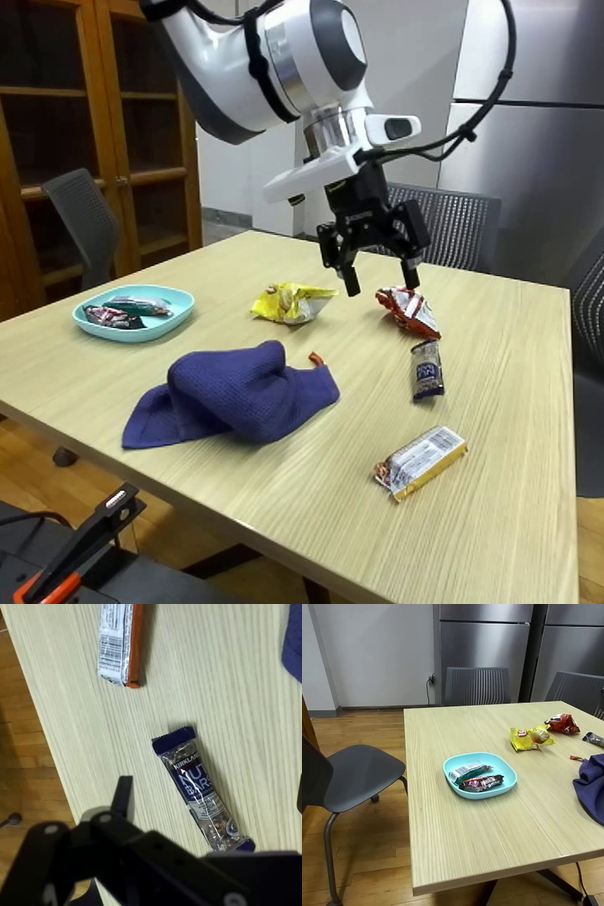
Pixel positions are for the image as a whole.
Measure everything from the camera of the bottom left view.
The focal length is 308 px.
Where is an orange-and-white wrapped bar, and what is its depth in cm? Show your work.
Position in the image: (116, 646)
Edges: (98, 643), (142, 646)
Size in pixels = sqrt((142 - 98)**2 + (646 - 643)**2) = 44 px
Physical size ~ 4.4 cm
Distance = focal length * physical size / size in pixels = 308 * 4.4 / 44 = 30.8 cm
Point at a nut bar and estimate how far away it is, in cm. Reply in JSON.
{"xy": [202, 788], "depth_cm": 31.5}
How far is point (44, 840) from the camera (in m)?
0.10
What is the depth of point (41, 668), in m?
0.37
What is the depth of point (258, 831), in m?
0.33
